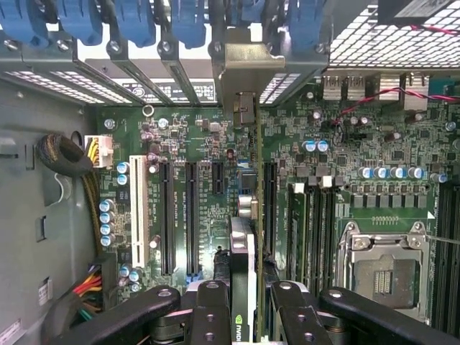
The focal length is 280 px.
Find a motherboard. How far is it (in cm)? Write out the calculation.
Location: (352, 182)
Opposite edges: (108, 202), (438, 212)
Span in the image = √((438 − 108)² + (212 − 202)²) = 330 px
True span ≈ 26.7 cm
Depth = focal length × true span ÷ span in the image = 280 × 26.7 ÷ 330 = 22.7 cm
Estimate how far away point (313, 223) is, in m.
0.227
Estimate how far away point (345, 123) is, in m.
0.219
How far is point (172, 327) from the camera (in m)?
0.091
